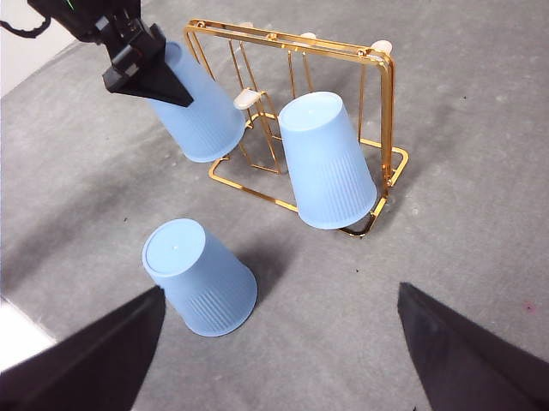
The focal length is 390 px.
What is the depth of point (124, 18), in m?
0.32
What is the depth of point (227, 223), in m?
0.46
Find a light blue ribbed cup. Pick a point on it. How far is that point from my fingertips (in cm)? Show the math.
Where the fingertips would meet: pixel (284, 296), depth: about 12.3 cm
Light blue ribbed cup: pixel (208, 286), depth: about 33.2 cm
Ahead = object depth - fingertip depth = 33.2 - 12.3 = 20.9 cm
Right of the fingertips: about -6.3 cm
Down from the fingertips: about 4.1 cm
Total distance = sqrt(ahead^2 + right^2 + down^2) = sqrt(20.9^2 + (-6.3)^2 + 4.1^2) = 22.2 cm
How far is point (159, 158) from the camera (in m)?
0.56
